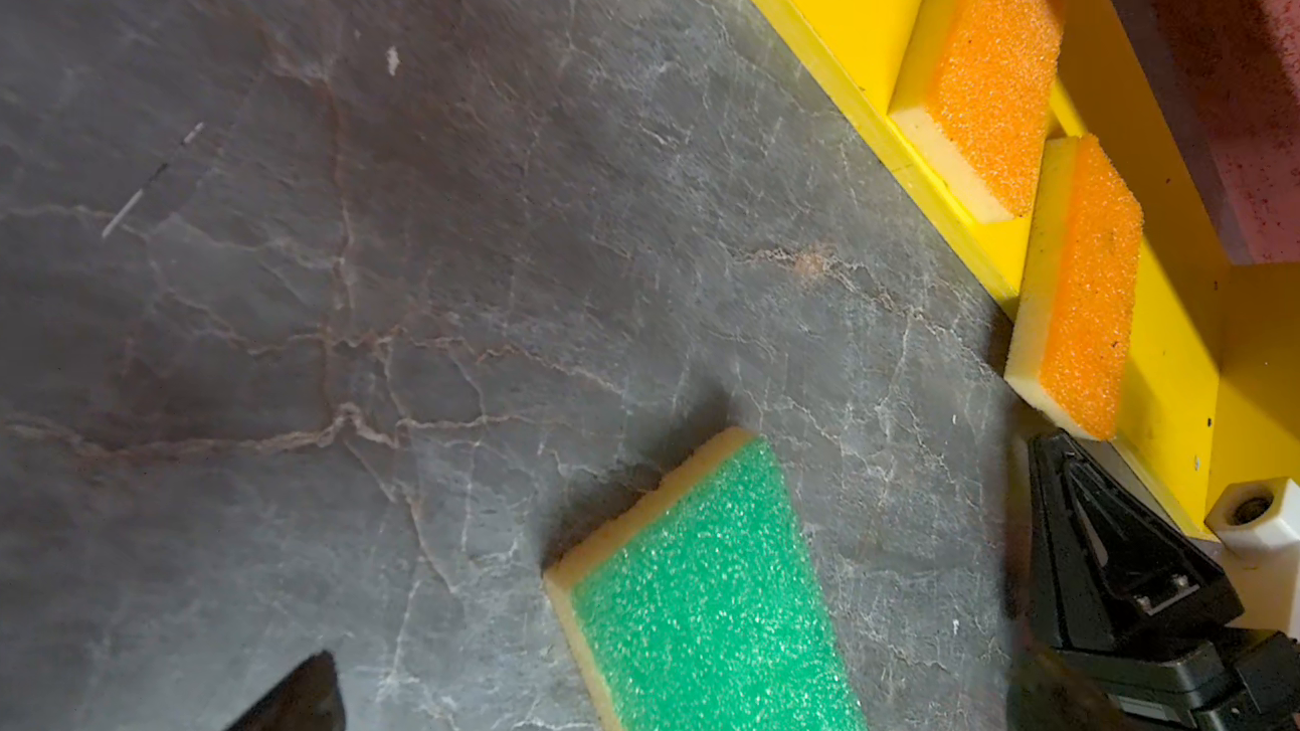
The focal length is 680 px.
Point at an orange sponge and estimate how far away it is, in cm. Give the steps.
Location: (1088, 220)
Endpoints: (1056, 422), (1103, 151)
Size in pixels = sqrt((1103 - 1056)**2 + (422 - 151)**2) = 275 px
Actual size ~ 12.2 cm
Depth = focal length * actual size / size in pixels = 680 * 12.2 / 275 = 30.2 cm
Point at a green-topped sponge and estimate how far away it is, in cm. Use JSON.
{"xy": [686, 597], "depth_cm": 17.2}
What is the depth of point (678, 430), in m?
0.197
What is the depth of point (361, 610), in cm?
14.1
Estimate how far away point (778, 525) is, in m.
0.194
